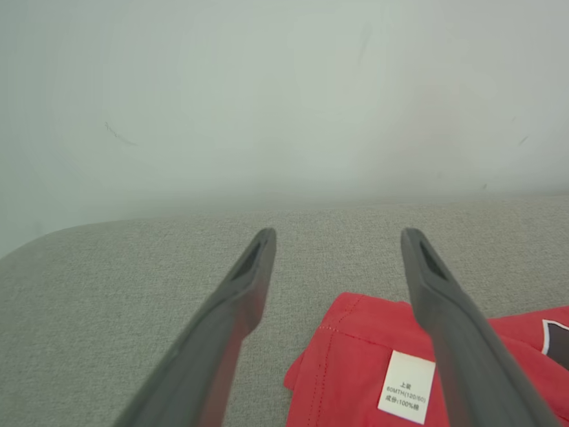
The spot at (46,67) lies at roughly thirty-six centimetres from the camera.
The estimated distance from the spot at (337,81) to the spot at (46,67) is thirty-two centimetres.
For the spot at (361,379) versus the spot at (11,284), the deeper object is the spot at (11,284).
Looking at the spot at (472,233) and the spot at (176,21), the one further back is the spot at (176,21).
